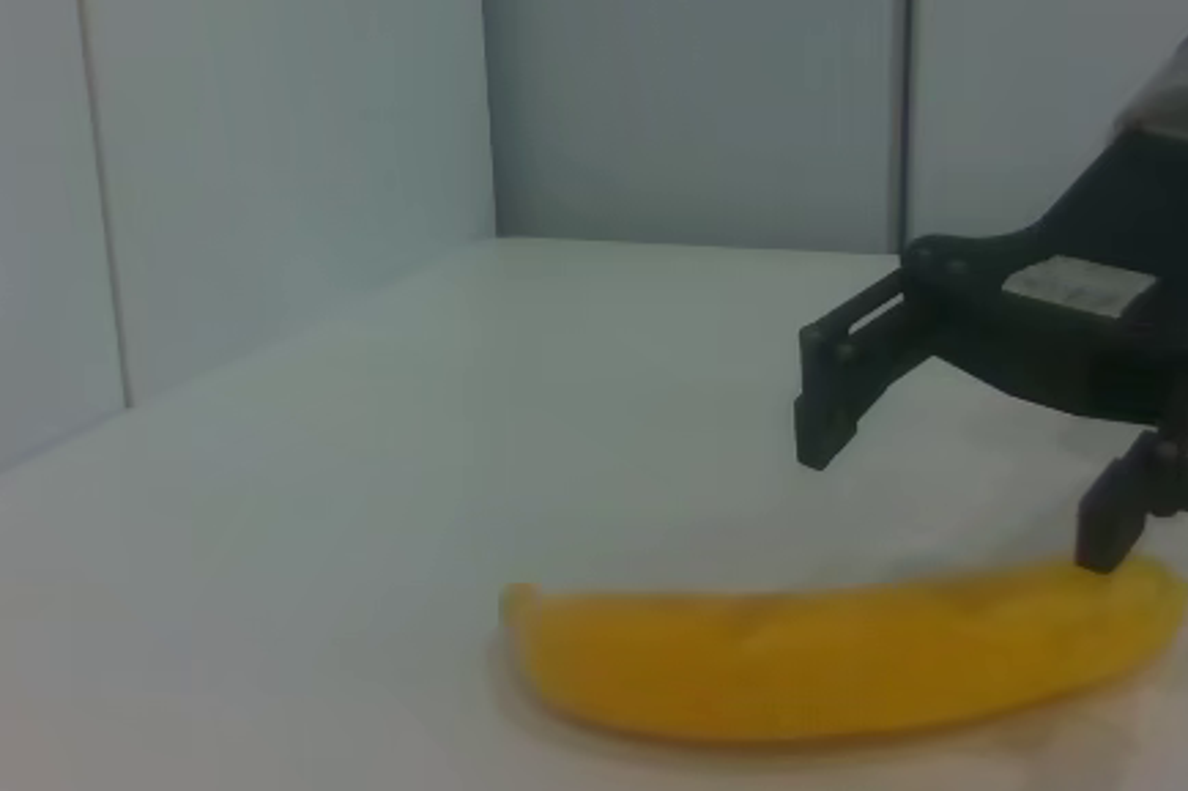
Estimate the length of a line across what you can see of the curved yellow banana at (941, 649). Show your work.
Real span ≈ 17.1 cm
Edges: (521, 670), (1169, 638)
Apparent span = √((1169 − 521)² + (670 − 638)²) = 649 px
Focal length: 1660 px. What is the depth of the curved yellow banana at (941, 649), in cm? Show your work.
Distance from the camera = focal length × real span ÷ apparent span = 1660 × 17.1 ÷ 649 = 43.7 cm
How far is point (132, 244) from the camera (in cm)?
73.3
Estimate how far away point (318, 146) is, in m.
0.860
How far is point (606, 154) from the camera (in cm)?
101.8
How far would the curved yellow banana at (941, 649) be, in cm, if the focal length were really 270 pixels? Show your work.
Distance from the camera = focal length × real span ÷ apparent span = 270 × 17.1 ÷ 649 = 7.1 cm
